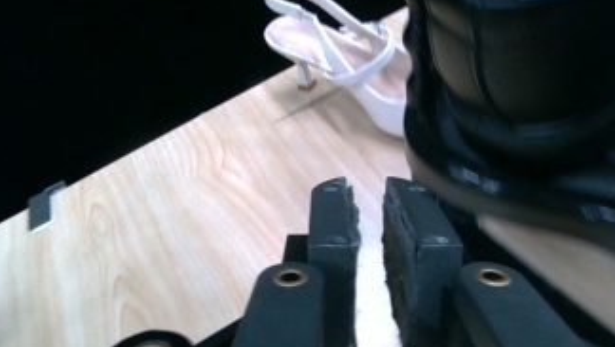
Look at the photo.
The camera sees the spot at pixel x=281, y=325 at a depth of 60 millimetres.
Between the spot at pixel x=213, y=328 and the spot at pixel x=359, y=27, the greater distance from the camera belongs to the spot at pixel x=359, y=27.
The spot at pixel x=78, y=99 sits 913 millimetres from the camera.
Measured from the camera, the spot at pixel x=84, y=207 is 398 millimetres away.
